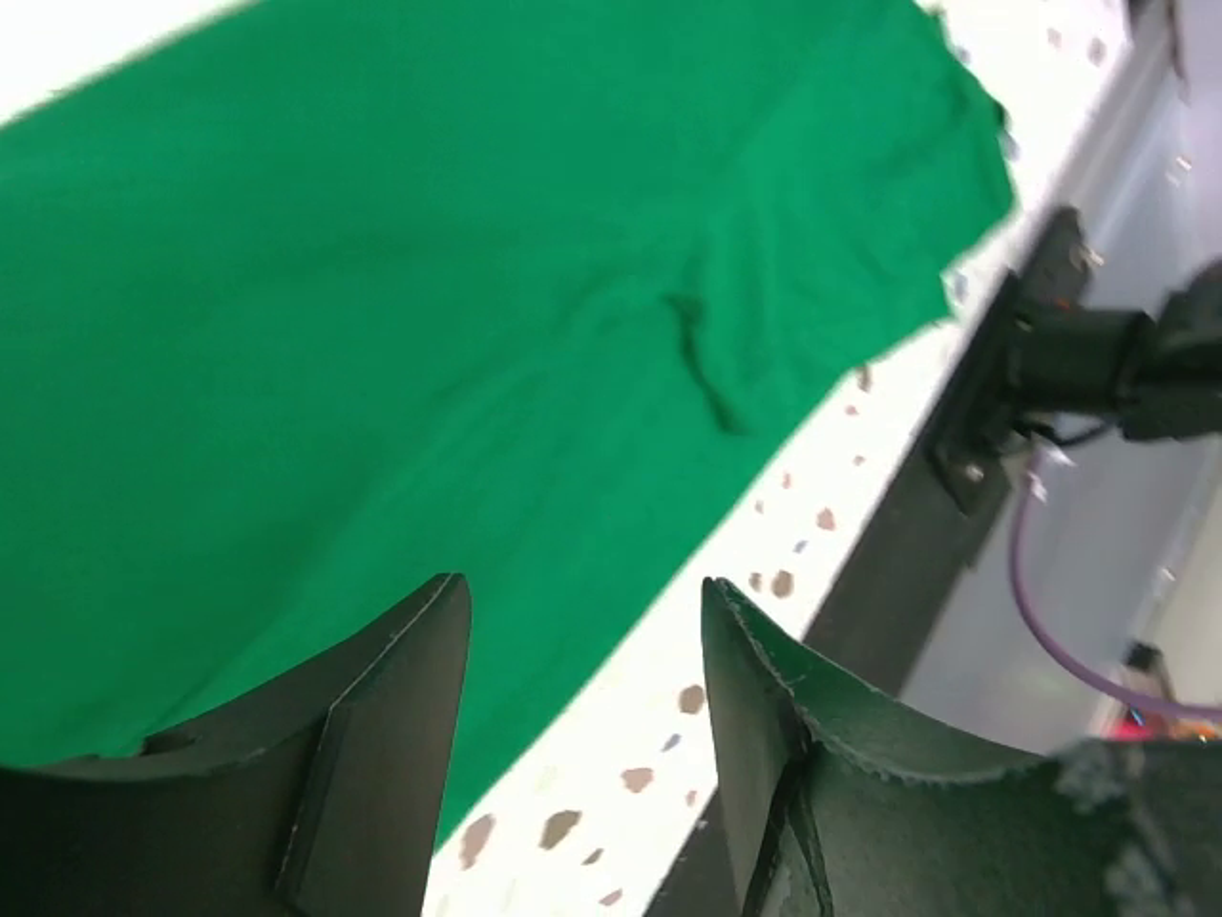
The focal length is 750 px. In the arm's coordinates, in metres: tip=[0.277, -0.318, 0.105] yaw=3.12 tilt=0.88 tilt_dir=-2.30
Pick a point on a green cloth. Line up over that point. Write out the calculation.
Green cloth: pixel (392, 291)
Going straight down, the gripper lands at: (394, 492)
Gap right in the picture ≈ 0.003 m
Gap up in the picture ≈ 0.058 m
Picture right, in the arm's axes = (cos(yaw), sin(yaw)) = (cos(3.12), sin(3.12)) = (-1.000, 0.022)
Picture up, in the arm's axes = (-sin(yaw), cos(yaw)) = (-0.022, -1.000)
Move = gap right * picture right + gap up * picture up = 0.003 * (-1.000, 0.022) + 0.058 * (-0.022, -1.000) = (-0.004, -0.058) m
Target = tip + move = (0.277, -0.318) + (-0.004, -0.058) = (0.273, -0.376) m
Distance to move = sqrt((-0.004)^2 + (-0.058)^2) = 0.058 m
Lined up before the move (within 0.02 m)? 0.058 >= 0.02, so no
